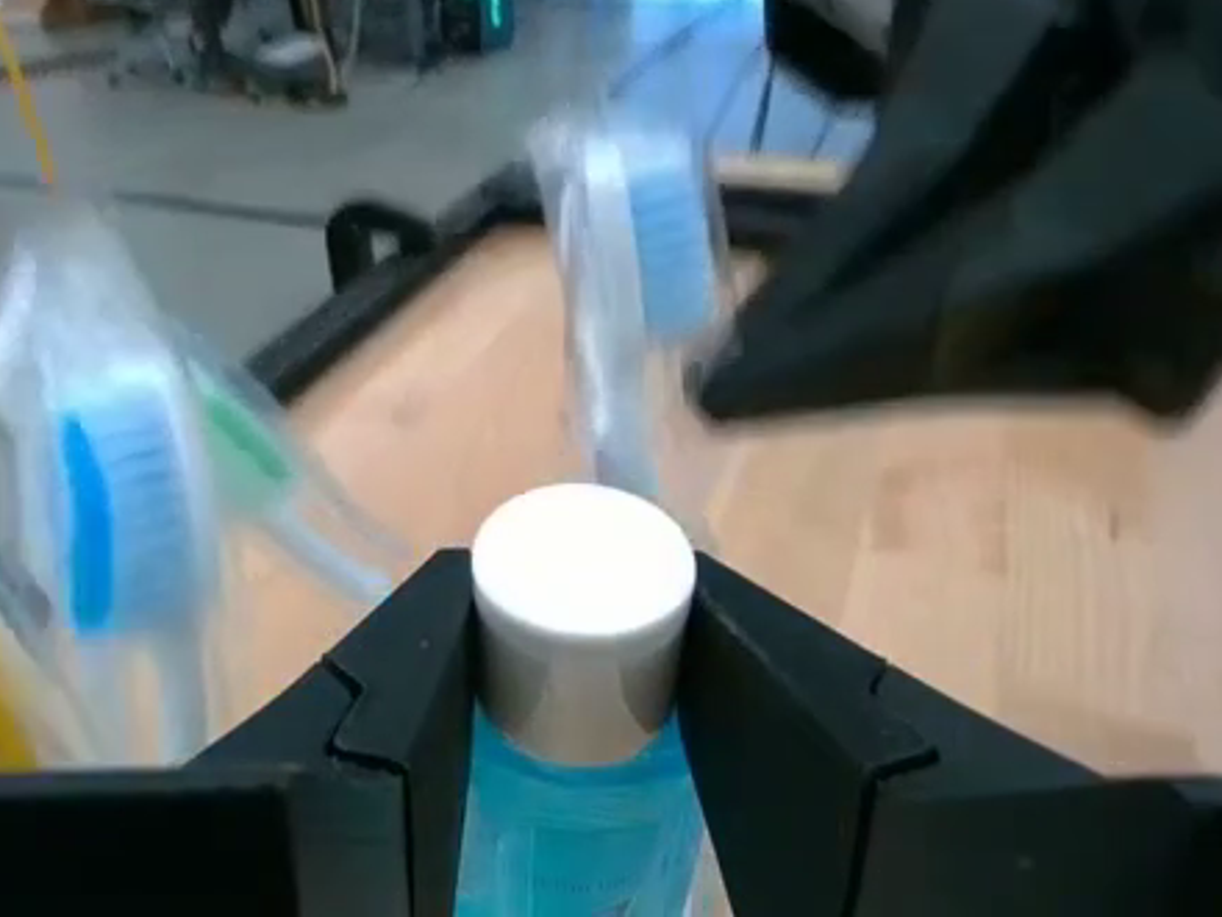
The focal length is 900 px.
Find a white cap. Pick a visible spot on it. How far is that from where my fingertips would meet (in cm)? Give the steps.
Where the fingertips would meet: pixel (571, 583), depth ≈ 11.0 cm
White cap: pixel (581, 551), depth ≈ 9.1 cm
Forward = object depth − fingertip depth = 9.1 − 11.0 = -1.9 cm
Right of the fingertips ≈ -0.1 cm
Down from the fingertips ≈ -0.6 cm
Straight-line distance = √(forward² + right² + down²) = √((-1.9)² + (-0.1)² + (-0.6)²) = 2.0 cm
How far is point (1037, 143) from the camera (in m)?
0.14
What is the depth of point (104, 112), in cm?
411.0
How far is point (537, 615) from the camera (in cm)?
8.3
